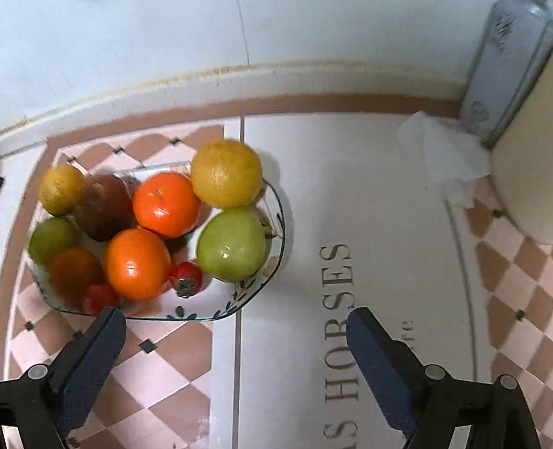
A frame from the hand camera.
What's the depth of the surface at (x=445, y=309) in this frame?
24 cm.
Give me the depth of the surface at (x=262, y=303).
25 cm.
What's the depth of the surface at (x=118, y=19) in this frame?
24 cm.
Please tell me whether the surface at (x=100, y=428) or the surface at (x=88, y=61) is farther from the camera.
The surface at (x=88, y=61).
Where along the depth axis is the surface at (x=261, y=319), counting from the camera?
24 cm.
